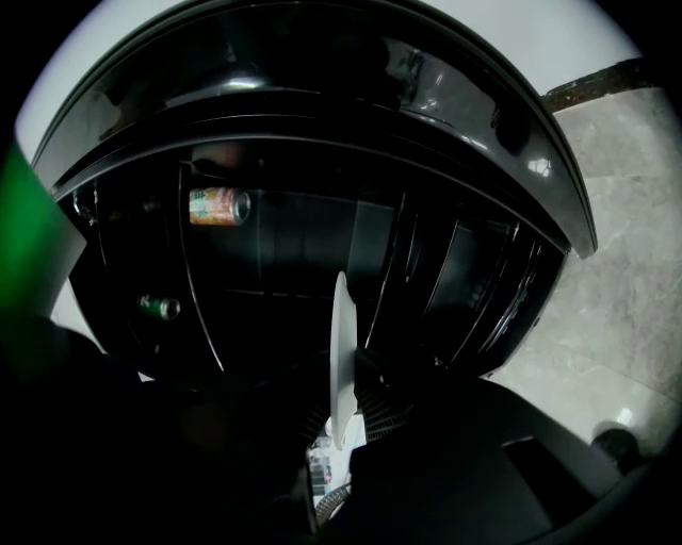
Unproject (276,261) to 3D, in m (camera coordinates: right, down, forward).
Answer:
(-0.164, -0.022, 0.355)

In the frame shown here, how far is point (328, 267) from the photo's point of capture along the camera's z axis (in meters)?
0.38

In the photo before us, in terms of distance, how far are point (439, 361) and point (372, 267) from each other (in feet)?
0.85

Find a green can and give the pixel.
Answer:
(160,308)

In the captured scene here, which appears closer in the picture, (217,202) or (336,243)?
(217,202)

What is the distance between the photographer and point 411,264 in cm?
41.7

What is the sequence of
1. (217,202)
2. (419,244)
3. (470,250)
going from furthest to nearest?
(419,244) → (470,250) → (217,202)

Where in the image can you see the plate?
(341, 362)

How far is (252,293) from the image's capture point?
1.188 feet

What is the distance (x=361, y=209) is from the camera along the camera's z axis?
0.34 metres

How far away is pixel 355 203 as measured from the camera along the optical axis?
13.08 inches

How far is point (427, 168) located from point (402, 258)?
1.108 ft

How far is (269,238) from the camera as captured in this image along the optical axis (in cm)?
33.2

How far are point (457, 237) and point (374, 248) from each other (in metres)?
0.19

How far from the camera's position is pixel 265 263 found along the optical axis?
34.9cm

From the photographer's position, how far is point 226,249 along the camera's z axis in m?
0.31

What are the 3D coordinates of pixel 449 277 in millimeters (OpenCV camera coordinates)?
(236, 15, 337)

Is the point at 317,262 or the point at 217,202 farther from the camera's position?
the point at 317,262

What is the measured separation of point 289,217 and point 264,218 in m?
0.05
